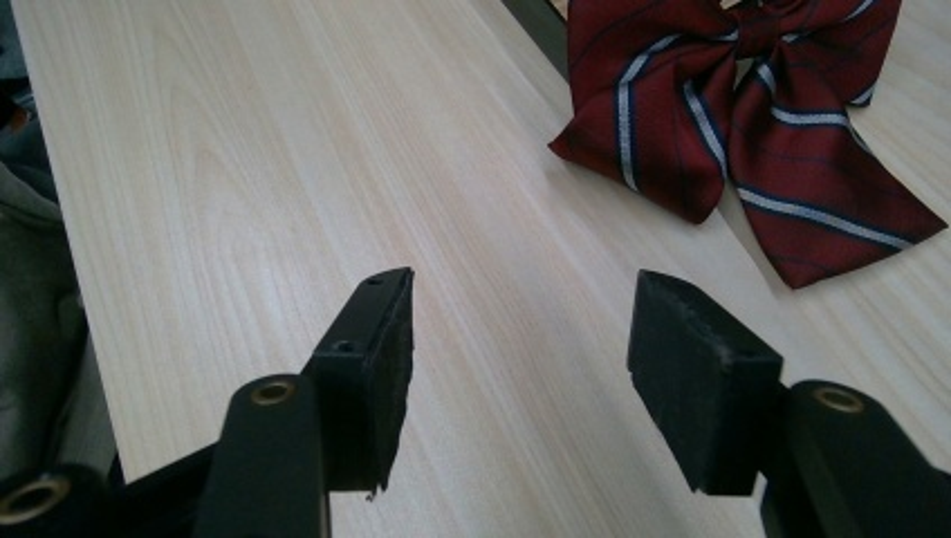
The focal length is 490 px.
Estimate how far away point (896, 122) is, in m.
0.19
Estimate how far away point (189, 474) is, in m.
0.07
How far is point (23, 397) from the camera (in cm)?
24.4
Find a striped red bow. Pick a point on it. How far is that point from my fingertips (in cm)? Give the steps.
Where the fingertips would meet: at (513, 297), depth ≈ 11.2 cm
Striped red bow: at (741, 124), depth ≈ 18.0 cm
Ahead = object depth - fingertip depth = 18.0 - 11.2 = 6.8 cm
Right of the fingertips ≈ 9.0 cm
Down from the fingertips ≈ -6.0 cm
Distance = sqrt(ahead^2 + right^2 + down^2) = sqrt(6.8^2 + 9.0^2 + (-6.0)^2) = 12.8 cm
